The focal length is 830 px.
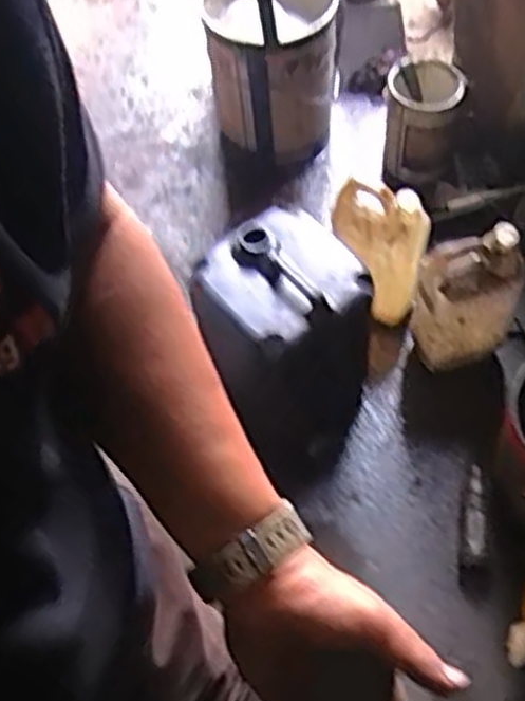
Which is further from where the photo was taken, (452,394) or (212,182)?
(212,182)

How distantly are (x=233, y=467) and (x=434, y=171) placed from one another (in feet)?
5.342

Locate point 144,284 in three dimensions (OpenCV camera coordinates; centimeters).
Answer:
(-6.5, -3.6, 46.6)

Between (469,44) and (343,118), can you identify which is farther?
(343,118)

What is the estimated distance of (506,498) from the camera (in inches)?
57.09

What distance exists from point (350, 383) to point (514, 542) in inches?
16.32

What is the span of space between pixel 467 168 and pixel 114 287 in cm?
171.4

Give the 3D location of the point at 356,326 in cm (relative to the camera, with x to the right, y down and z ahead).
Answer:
(16.6, -4.2, 145.7)

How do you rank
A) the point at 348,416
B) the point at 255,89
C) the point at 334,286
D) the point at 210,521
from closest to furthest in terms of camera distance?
the point at 210,521 → the point at 334,286 → the point at 348,416 → the point at 255,89

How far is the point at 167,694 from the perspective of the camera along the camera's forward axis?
58.8 cm

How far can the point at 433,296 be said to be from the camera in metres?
1.507

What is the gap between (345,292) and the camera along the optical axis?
1.408 m

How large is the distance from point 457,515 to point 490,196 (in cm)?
78.4

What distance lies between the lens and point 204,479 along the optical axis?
0.467 meters

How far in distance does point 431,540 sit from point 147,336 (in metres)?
1.109

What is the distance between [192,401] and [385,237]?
114.9cm

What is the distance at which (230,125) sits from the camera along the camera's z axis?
6.323 feet

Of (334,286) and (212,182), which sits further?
(212,182)

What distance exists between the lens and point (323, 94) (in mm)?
1874

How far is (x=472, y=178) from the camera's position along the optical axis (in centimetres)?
199.8

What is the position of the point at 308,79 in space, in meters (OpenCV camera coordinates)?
(0.101, -0.572, 1.810)

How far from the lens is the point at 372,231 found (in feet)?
5.142

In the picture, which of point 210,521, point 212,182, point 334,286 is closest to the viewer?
point 210,521
